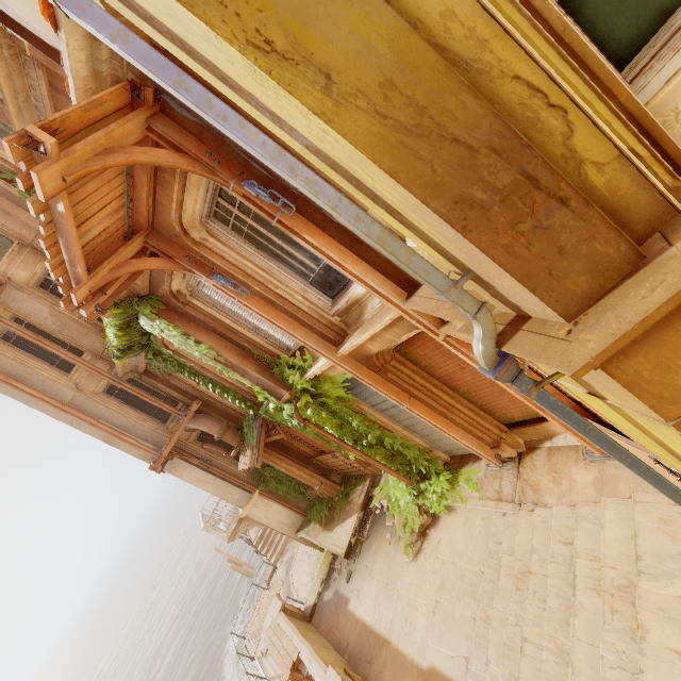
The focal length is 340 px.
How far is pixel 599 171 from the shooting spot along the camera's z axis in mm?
1776

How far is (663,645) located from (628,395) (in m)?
2.85

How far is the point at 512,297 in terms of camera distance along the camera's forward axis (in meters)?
2.27

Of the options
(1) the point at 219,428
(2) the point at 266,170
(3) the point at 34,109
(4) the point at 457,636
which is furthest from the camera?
(1) the point at 219,428

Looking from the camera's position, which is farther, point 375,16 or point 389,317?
point 389,317

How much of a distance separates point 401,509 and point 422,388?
14.8ft

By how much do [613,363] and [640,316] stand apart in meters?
0.39

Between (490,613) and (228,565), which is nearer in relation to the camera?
(490,613)

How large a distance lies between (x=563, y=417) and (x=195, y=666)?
5581 centimetres

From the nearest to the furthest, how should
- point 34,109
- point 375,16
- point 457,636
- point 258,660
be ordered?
point 375,16, point 457,636, point 34,109, point 258,660

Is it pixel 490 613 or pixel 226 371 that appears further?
pixel 226 371

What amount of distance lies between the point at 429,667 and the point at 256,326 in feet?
24.7

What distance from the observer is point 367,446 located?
30.1 ft

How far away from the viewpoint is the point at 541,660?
4520 millimetres

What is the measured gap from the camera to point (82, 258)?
448 centimetres

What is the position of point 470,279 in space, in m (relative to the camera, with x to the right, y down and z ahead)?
(0.95, -0.44, 2.47)

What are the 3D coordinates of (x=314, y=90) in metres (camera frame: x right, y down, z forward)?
(-0.12, -1.18, 1.60)

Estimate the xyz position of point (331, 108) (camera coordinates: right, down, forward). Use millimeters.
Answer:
(-43, -1113, 1630)

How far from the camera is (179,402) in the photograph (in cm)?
1365

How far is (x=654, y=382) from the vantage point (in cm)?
203

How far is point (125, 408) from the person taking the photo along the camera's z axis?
13133mm

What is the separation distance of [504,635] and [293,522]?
10703 millimetres

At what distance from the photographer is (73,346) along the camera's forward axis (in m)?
12.7
